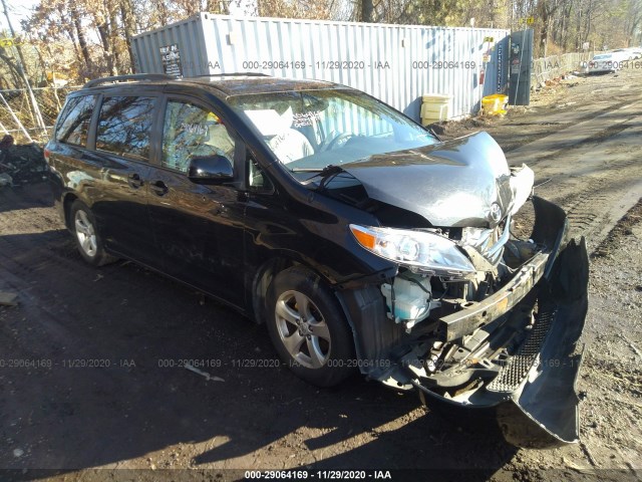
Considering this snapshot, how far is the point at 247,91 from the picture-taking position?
3.52m

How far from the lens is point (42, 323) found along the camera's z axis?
412cm

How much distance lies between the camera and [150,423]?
9.35 feet

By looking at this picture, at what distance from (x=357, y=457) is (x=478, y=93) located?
1573 centimetres

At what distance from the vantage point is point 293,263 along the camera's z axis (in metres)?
2.99

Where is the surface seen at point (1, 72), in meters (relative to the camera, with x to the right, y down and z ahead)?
(-10.29, -5.41, 14.68)

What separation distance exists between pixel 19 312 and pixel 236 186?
110 inches

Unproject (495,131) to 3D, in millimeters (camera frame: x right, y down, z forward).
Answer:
(4960, -3130, 12984)

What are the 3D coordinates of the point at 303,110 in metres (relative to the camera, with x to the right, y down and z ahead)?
(-0.14, -1.03, 3.63)

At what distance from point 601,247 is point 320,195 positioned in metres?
3.63

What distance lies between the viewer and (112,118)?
14.6 feet

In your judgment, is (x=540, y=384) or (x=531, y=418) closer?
(x=531, y=418)

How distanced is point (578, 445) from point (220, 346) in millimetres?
2486

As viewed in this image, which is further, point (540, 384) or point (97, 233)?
point (97, 233)

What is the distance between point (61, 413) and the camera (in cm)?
298

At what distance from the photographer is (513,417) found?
6.91ft

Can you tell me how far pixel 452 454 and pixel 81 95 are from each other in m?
5.09

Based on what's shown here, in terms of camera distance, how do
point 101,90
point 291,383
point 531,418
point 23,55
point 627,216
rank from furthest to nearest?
point 23,55, point 627,216, point 101,90, point 291,383, point 531,418

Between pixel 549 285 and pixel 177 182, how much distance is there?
2937 millimetres

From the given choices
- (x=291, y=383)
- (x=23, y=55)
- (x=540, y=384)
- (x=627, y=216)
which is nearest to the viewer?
(x=540, y=384)

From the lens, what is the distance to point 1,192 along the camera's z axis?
30.8ft

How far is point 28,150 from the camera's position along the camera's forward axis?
11.3 metres

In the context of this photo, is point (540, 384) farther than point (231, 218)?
No
